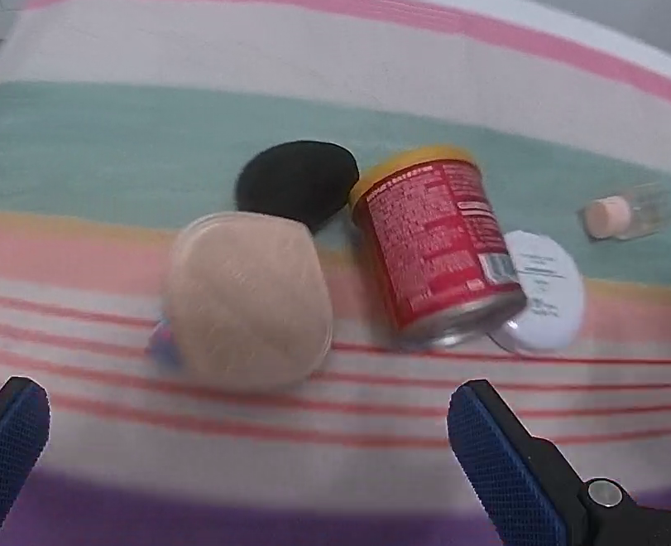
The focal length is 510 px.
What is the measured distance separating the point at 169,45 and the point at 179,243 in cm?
15.5

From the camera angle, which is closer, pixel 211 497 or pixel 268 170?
pixel 211 497

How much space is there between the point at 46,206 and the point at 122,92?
76mm

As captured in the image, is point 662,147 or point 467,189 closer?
point 467,189

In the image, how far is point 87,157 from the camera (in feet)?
0.711

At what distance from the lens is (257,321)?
0.571 ft

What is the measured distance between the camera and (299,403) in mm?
189

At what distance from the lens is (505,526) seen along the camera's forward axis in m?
0.087

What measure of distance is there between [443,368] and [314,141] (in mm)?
114

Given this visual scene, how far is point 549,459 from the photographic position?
0.279ft

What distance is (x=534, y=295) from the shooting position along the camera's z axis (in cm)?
21.1

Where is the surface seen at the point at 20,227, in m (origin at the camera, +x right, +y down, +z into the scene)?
(-0.139, -0.019, 0.195)

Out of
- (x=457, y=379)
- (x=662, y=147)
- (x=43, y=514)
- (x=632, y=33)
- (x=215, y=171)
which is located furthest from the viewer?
(x=632, y=33)

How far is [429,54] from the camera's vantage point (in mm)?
289

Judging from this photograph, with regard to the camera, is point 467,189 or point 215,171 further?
point 215,171

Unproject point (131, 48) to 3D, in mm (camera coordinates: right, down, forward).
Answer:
(-112, -127, 251)

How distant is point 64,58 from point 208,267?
179 millimetres

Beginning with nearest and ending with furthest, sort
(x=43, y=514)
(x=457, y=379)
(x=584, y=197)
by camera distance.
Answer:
(x=43, y=514)
(x=457, y=379)
(x=584, y=197)

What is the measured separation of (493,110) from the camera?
0.910 feet

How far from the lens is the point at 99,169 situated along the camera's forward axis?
215 mm

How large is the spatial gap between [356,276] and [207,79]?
13.2 cm

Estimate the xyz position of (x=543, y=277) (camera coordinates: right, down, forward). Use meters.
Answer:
(0.094, 0.003, 0.216)
